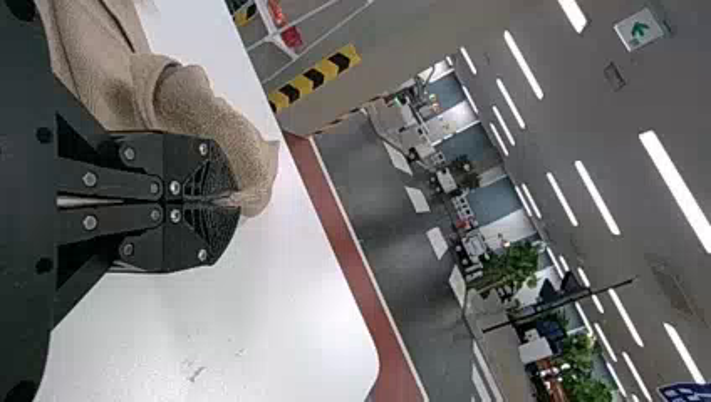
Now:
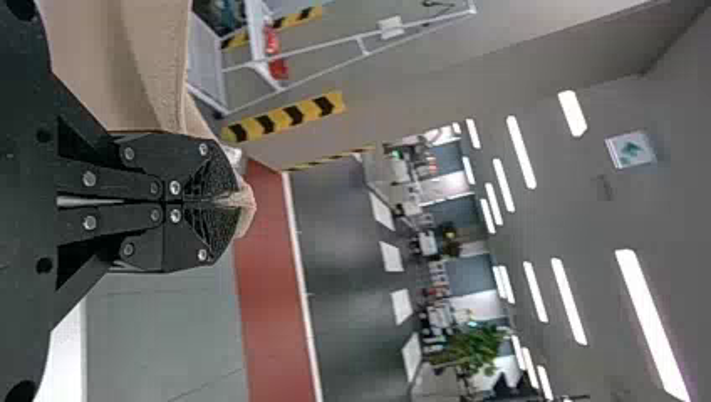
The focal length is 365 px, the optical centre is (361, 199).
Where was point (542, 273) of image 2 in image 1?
[565, 180]
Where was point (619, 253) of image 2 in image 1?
[643, 138]
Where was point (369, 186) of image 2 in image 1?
[382, 136]
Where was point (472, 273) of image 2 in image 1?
[494, 200]
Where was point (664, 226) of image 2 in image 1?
[683, 97]
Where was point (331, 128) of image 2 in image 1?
[350, 82]
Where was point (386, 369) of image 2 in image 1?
[440, 299]
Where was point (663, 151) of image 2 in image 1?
[671, 23]
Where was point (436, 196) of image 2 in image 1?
[445, 133]
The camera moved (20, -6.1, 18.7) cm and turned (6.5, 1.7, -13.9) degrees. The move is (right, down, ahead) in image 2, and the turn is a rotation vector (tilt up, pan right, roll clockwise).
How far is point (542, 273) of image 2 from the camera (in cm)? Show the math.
Same point in image 1: (565, 180)
Lens distortion: small
Corrected for the turn = (565, 180) rotated by (-6.5, -1.7, 13.9) degrees = (546, 269)
Shift in x = 546 - 542 = 4 px, too small to triangulate
Depth by eye ≈ 673.1 cm
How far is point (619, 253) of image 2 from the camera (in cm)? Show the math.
Same point in image 1: (643, 138)
Lens distortion: small
Corrected for the turn = (643, 138) rotated by (-6.5, -1.7, 13.9) degrees = (627, 247)
Shift in x = 627 - 619 = 8 px, too small to triangulate
Depth by eye ≈ 333.4 cm
